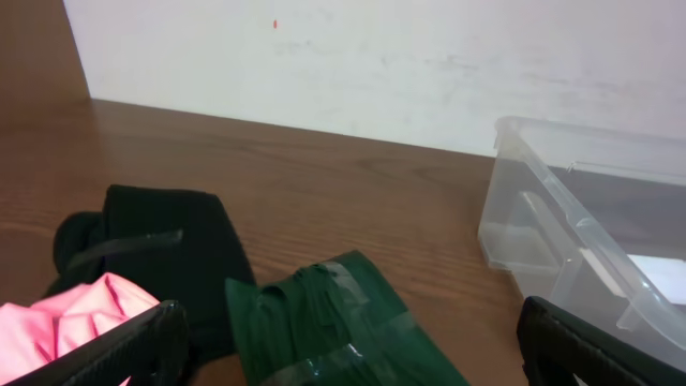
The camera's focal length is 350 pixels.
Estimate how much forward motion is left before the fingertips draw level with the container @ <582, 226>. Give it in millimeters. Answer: about 105 mm
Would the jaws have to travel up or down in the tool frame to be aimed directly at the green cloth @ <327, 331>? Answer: down
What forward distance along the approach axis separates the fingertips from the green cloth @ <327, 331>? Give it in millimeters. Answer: about 89 mm
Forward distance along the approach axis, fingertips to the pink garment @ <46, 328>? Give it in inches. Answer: about 2.6 in
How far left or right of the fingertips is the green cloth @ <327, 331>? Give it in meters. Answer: 0.011 m to the left
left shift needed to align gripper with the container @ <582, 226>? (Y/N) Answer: N
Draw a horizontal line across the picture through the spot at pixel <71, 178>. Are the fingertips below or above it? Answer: below
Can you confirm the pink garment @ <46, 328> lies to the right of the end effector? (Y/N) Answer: N
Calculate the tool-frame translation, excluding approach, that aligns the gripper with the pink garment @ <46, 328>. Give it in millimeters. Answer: 164 mm to the left / 78 mm down
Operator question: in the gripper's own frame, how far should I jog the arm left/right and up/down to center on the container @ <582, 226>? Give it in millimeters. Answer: 142 mm to the right / 36 mm down
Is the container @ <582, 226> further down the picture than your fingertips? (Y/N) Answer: N
